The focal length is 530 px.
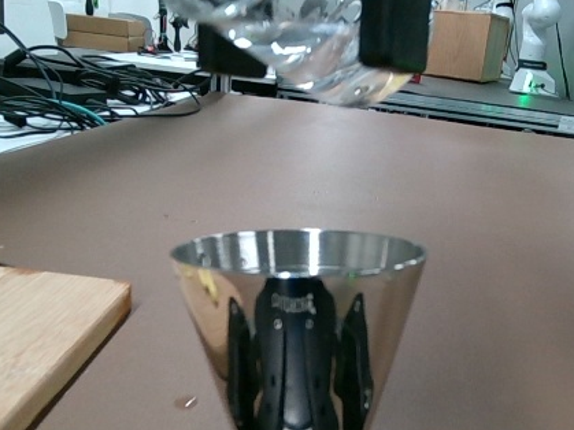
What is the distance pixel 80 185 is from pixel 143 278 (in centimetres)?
22.8

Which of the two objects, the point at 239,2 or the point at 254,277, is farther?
the point at 239,2

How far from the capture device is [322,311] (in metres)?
0.09

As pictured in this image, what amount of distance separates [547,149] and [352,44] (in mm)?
984

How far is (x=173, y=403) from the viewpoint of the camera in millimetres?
255

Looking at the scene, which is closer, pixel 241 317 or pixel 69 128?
pixel 241 317

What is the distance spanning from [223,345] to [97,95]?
986 millimetres

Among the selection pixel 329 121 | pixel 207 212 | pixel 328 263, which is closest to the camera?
pixel 328 263

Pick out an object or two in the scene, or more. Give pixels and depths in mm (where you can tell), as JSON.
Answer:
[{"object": "shiny metal cup", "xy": [299, 310], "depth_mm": 84}, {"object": "glass beaker", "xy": [291, 8]}]

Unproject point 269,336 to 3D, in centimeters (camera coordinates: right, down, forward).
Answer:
(-0.3, 2.0, 8.6)

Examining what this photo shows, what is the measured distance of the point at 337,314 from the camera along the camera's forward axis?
85 millimetres

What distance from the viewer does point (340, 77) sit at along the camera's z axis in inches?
6.63

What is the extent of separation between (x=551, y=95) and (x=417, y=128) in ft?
4.79

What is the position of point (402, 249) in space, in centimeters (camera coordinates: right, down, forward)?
(2.9, 0.9, 13.3)

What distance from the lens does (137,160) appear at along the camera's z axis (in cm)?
66.5

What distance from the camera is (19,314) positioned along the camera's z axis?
0.29m

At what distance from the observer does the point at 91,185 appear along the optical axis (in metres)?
0.56

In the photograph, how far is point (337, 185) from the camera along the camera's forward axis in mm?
632
